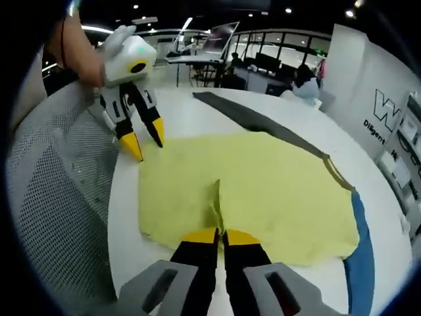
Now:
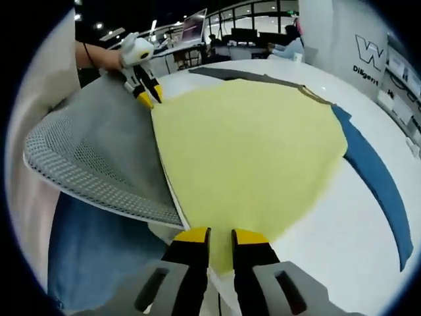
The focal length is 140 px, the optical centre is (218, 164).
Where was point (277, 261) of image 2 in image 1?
on the gripper
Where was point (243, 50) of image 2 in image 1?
[261, 78]
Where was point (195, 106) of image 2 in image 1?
[174, 169]
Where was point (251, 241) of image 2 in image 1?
on the gripper
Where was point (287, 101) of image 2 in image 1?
[302, 191]
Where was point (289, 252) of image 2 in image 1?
out of view
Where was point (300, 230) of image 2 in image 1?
out of view
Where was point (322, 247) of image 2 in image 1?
out of view
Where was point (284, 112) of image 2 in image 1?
[294, 216]
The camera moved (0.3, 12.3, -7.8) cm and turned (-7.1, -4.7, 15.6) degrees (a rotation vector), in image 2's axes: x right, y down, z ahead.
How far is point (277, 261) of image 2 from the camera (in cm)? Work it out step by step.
Match in image 1: it moves with the camera, so can't triangulate
Depth by eye ≈ 5.8 cm
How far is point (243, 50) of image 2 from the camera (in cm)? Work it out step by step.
Match in image 1: (261, 78)
Lens distortion: too large to triangulate
Depth by eye ≈ 172.2 cm
